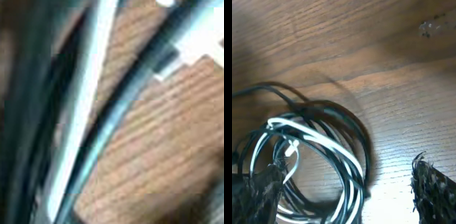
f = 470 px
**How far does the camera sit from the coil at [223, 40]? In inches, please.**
Around 5.6 inches

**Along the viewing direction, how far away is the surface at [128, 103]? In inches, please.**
Around 4.7 inches

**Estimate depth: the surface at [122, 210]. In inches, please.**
Around 5.6 inches

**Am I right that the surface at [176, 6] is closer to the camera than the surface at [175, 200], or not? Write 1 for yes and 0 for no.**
1

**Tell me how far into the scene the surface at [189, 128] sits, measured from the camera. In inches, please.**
Around 5.9 inches

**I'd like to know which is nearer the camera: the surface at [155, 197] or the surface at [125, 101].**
The surface at [125, 101]

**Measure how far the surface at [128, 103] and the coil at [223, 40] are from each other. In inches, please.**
Around 1.6 inches

